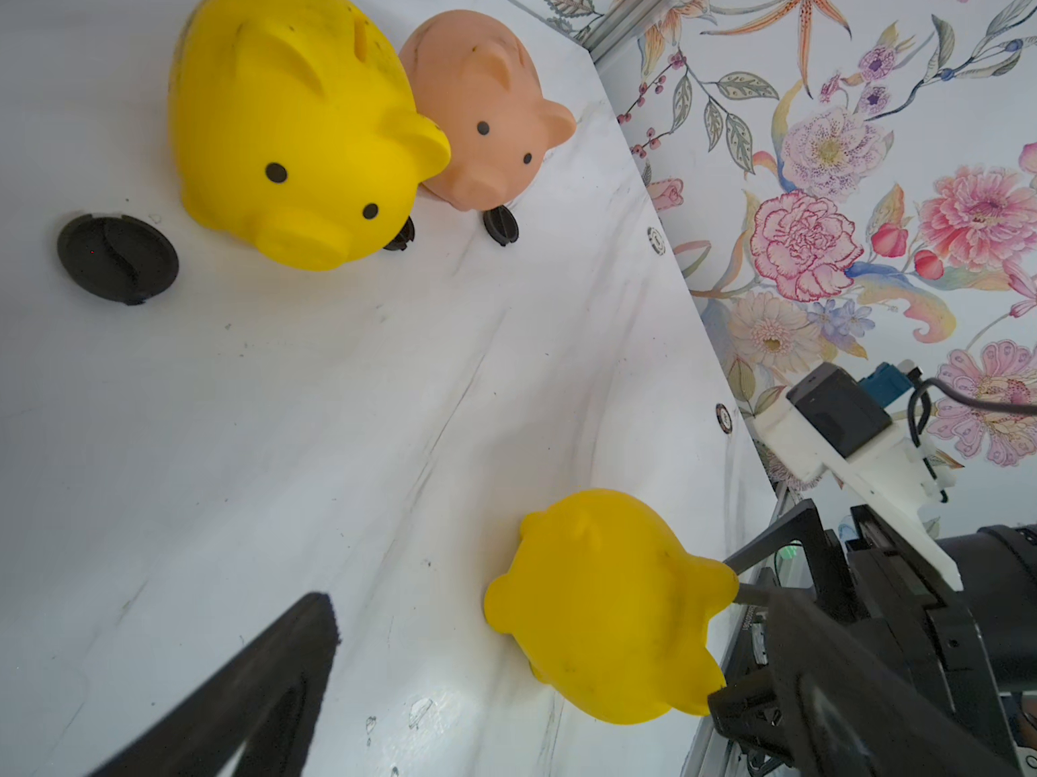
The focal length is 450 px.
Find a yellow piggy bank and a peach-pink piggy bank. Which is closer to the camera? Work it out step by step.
Yellow piggy bank: pixel (306, 146), depth ≈ 16.9 cm
Peach-pink piggy bank: pixel (476, 86), depth ≈ 25.8 cm
Comparison: 16.9 < 25.8
Answer: yellow piggy bank
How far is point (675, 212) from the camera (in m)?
0.742
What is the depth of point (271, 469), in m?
0.202
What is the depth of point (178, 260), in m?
0.195
